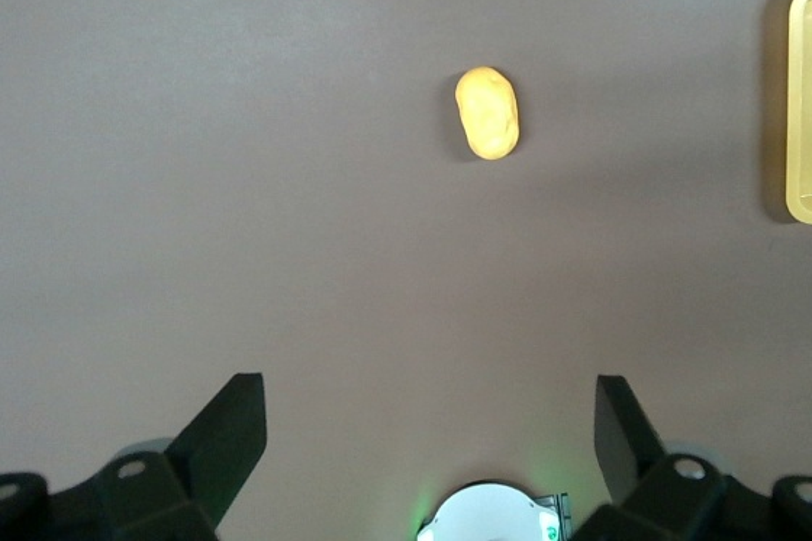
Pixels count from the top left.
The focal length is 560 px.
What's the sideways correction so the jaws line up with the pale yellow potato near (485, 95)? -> 25 millimetres right
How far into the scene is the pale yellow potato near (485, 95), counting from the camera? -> approx. 530 millimetres
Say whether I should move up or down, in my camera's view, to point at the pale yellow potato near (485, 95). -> up
